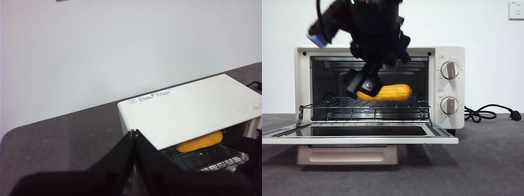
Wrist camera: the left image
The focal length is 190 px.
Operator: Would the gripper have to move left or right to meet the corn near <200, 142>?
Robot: From what I can see, right.
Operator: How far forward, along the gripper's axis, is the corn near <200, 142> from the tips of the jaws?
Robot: It's 24.2 cm.
